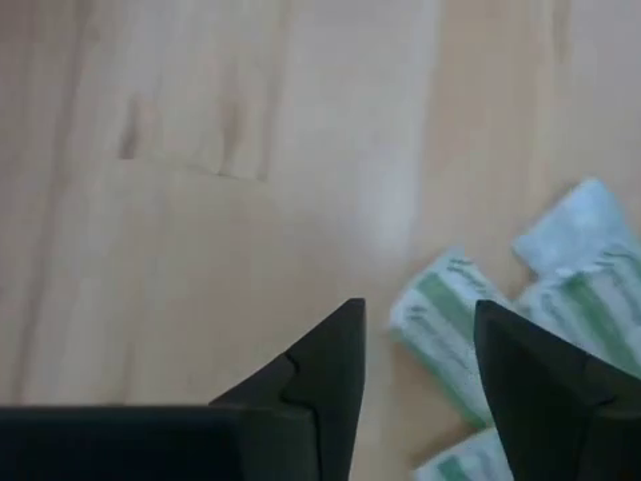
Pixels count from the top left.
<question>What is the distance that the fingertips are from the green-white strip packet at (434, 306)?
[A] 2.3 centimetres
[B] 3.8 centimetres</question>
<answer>[B] 3.8 centimetres</answer>
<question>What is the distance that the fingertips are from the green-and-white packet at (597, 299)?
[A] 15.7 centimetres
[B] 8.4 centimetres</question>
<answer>[B] 8.4 centimetres</answer>
